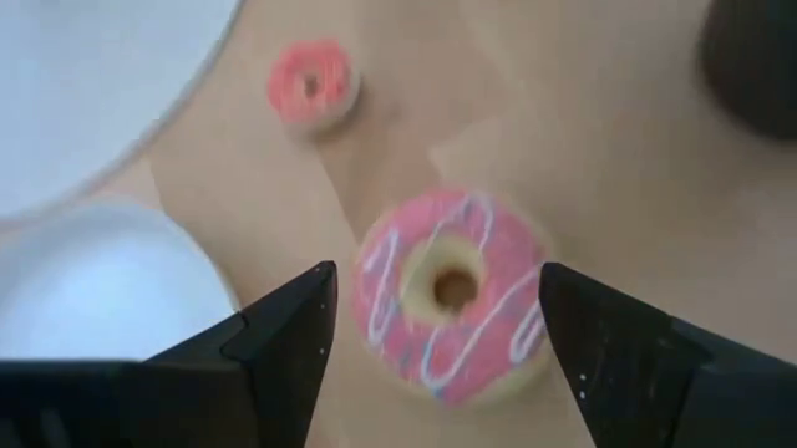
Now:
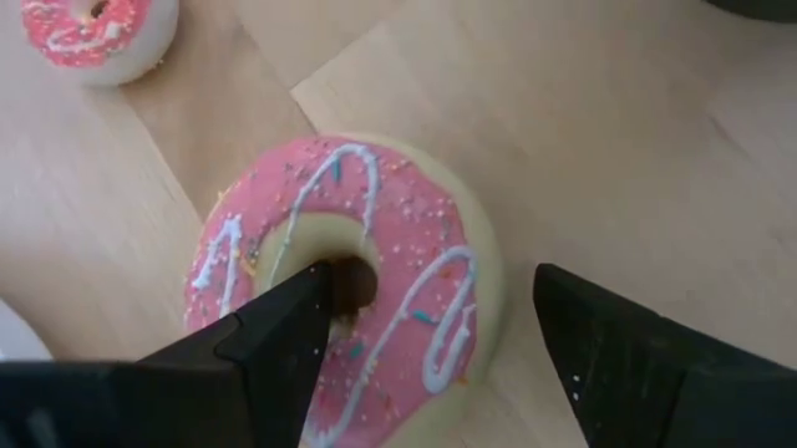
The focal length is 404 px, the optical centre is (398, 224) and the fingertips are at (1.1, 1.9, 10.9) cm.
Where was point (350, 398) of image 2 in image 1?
[457, 360]
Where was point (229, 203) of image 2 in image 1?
[391, 221]
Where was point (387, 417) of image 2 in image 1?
[483, 375]
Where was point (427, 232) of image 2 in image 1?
[521, 258]
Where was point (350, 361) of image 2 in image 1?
[458, 336]
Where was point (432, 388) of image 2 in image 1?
[515, 360]
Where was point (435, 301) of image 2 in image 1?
[522, 303]
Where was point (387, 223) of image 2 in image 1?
[495, 249]
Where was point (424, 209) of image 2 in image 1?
[519, 244]
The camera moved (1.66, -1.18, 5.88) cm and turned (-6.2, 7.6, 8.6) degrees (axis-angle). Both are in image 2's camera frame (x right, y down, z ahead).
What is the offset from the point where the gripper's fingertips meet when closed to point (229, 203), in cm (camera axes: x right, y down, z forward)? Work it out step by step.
Match in image 1: (391, 221)
Lens distortion: small
Corrected for the turn = (391, 221) rotated by (6.2, -7.6, -8.6) degrees = (333, 182)
Disparity in x = 333 - 229 = 104 px
Pixels from centre = 333 - 398 = -65 px
Depth = (focal length * move right - pixels from centre * move ahead) / disparity = (404 * 1.66 - (-65) * 5.88) / 104 = (670.64 - (-382.2)) / 104 = 1052.84 / 104 = 10.1 cm
Right of the camera = (x - centre x) * depth / focal length = (229 - 398) * 10.1 / 404 = -4.2 cm
Down from the camera = (y - centre y) * depth / focal length = (203 - 224) * 10.1 / 404 = -0.5 cm
Offset = (right, down, depth) - fingertips = (-4.2, -0.5, 10.1) - (1.1, 1.9, 10.9) = (-5.3, -2.4, -0.8) cm
Would closing now pinch that exact spot? no
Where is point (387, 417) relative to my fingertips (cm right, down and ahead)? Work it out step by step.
Match in image 1: (483, 375)
Lens distortion: small
Corrected for the turn = (483, 375) rotated by (6.2, -7.6, -8.6) degrees = (444, 315)
Disparity in y = 315 - 417 = -102 px
Pixels from centre = 315 - 224 = 91 px
Depth = (focal length * move down - pixels from centre * move ahead) / disparity = (404 * (-1.18) - 91 * 5.88) / (-102) = (-476.72 - 535.08) / (-102) = -1011.8 / (-102) = 9.9 cm
Right of the camera = (x - centre x) * depth / focal length = (387 - 398) * 9.9 / 404 = -0.3 cm
Down from the camera = (y - centre y) * depth / focal length = (417 - 224) * 9.9 / 404 = 4.7 cm
Offset = (right, down, depth) - fingertips = (-0.3, 4.7, 9.9) - (1.1, 1.9, 10.9) = (-1.4, 2.8, -1.0) cm
Would closing now pinch that exact spot? no
